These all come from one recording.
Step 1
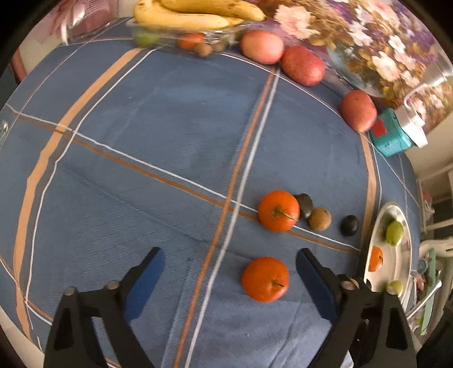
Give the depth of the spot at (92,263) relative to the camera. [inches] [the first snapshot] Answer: 4.4 inches or so.
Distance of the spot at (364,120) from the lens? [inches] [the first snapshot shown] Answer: Estimated at 8.3 inches.
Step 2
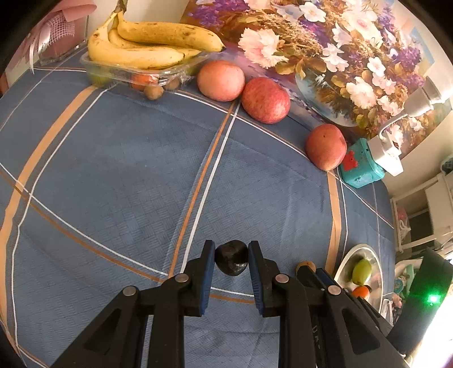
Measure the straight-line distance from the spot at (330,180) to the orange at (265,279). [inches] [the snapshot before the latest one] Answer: Roughly 5.9 inches.
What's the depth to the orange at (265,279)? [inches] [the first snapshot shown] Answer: 4.7 inches from the camera.
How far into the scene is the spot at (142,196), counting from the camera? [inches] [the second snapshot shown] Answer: I'd say 6.2 inches.
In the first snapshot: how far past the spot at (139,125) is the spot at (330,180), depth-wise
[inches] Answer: Close to 1.7 inches.
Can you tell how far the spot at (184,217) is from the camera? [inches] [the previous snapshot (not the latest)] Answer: Looks like 5.7 inches.
